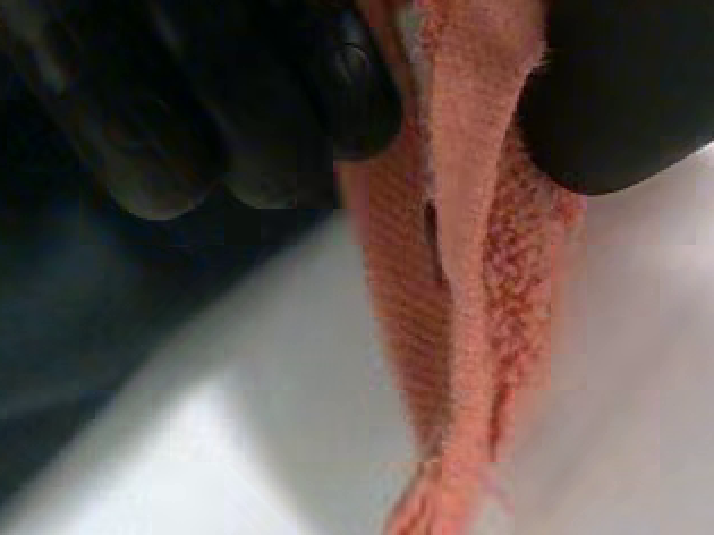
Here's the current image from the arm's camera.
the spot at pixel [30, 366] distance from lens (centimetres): 14.6
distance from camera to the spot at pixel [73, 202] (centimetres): 14.7
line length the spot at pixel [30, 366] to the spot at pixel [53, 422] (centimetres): 2.7
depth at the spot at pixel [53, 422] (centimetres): 16.9
